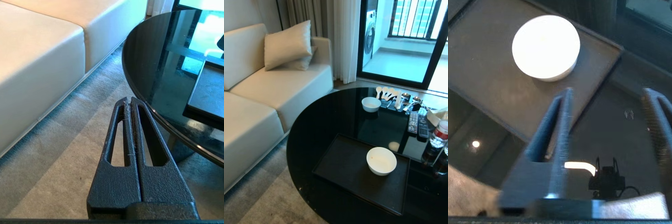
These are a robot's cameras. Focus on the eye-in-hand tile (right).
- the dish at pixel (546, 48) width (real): 12.4cm
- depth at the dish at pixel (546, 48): 43.3cm
